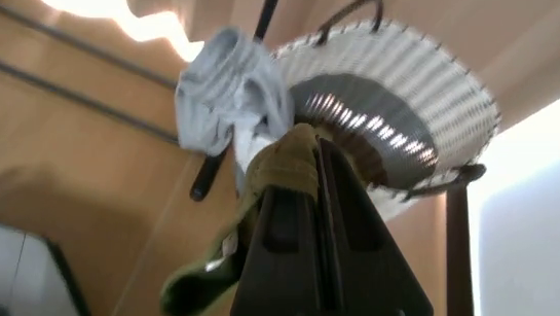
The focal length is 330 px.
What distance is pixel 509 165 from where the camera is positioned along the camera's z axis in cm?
88.9

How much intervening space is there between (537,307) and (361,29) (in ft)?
2.239

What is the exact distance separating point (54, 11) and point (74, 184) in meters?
0.488

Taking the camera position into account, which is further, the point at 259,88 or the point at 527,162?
the point at 527,162

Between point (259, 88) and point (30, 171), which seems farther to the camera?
point (30, 171)

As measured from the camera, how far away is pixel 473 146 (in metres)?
0.634

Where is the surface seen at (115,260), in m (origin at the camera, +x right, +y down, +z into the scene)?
(-0.358, 0.225, 0.726)

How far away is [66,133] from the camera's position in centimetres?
79.5

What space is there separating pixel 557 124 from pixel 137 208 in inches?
40.37

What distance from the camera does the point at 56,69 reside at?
2.764 feet

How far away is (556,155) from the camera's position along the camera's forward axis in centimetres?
76.9

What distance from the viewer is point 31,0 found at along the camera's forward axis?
88.5cm

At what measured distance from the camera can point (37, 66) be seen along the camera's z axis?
0.831 m

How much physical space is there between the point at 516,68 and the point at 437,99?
310mm

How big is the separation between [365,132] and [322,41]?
0.942ft

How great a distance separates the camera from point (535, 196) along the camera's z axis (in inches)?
30.91

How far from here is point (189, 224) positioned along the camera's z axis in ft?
2.626

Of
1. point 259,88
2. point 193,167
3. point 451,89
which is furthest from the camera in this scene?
point 193,167

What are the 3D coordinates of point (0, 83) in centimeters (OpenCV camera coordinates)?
(-65.9, -17.4, 79.0)

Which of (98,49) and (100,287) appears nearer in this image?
(100,287)

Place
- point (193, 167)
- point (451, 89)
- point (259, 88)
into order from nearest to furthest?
point (259, 88) < point (451, 89) < point (193, 167)

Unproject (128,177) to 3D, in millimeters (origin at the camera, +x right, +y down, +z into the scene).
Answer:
(-361, 47, 802)

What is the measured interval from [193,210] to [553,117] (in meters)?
0.910
